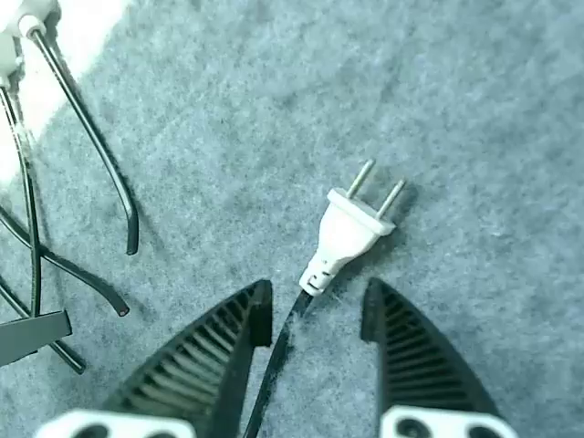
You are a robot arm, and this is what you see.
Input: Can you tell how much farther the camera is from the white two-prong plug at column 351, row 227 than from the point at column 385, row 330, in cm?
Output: The white two-prong plug at column 351, row 227 sits 3.4 centimetres further back.
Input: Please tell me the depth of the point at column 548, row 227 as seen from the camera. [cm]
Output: About 12.3 centimetres from the camera.
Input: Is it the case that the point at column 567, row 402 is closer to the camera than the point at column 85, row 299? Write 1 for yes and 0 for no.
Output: 1
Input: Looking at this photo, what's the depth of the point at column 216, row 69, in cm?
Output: 16.9 centimetres from the camera.
